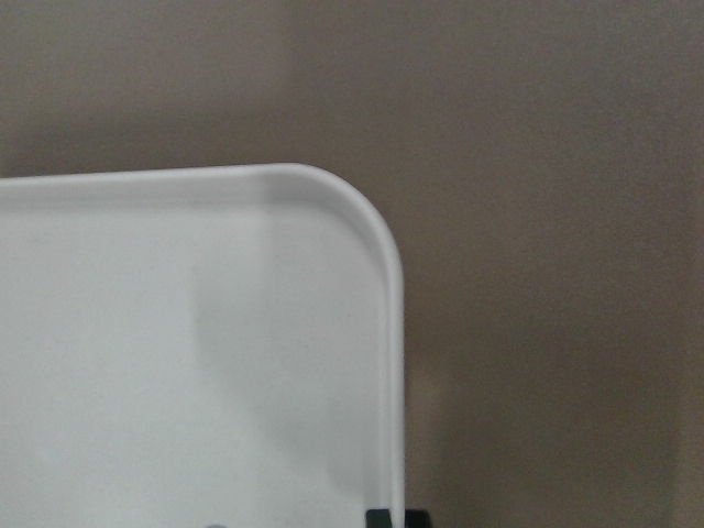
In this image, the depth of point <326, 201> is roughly 8.2 in.
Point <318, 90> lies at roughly 8.4 in from the camera.
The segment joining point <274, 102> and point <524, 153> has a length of 4.2 in.
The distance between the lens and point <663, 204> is 6.8 in.
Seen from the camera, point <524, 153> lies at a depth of 7.4 in.
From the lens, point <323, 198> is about 8.2 in away.
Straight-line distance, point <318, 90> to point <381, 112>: 1.2 in.
